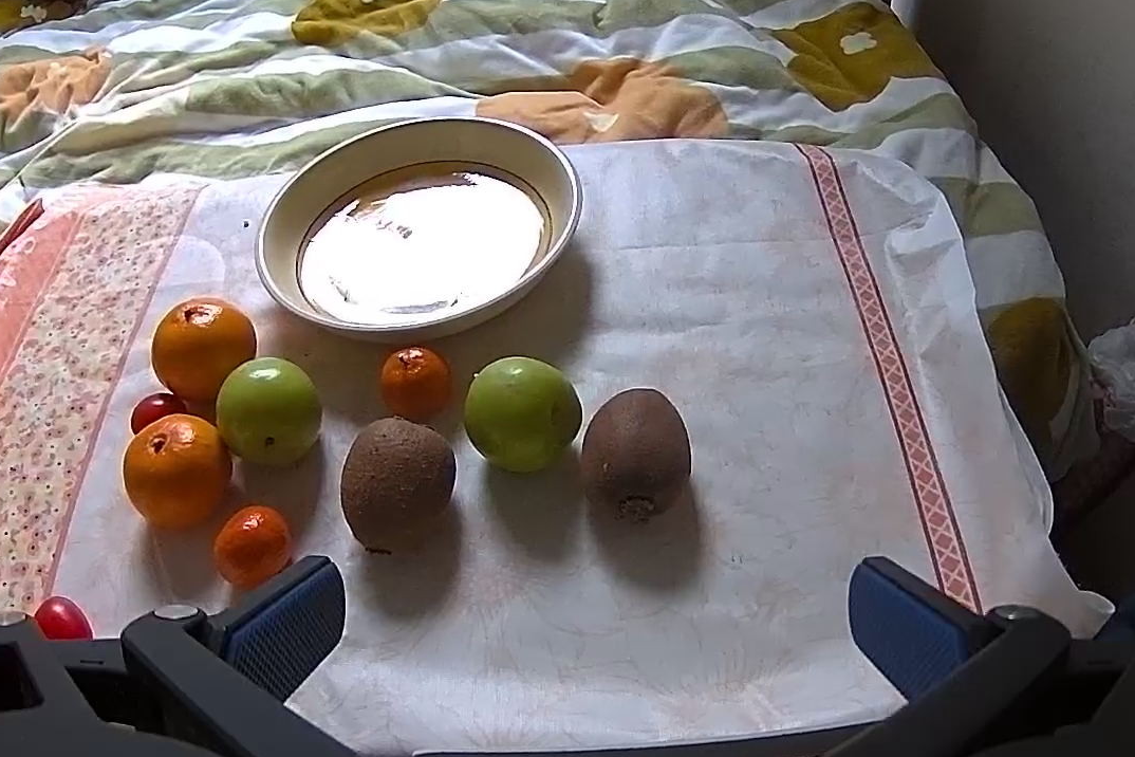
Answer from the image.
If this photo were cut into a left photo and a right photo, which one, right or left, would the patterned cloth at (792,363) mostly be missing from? left
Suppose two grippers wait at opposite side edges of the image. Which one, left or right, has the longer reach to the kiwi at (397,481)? right
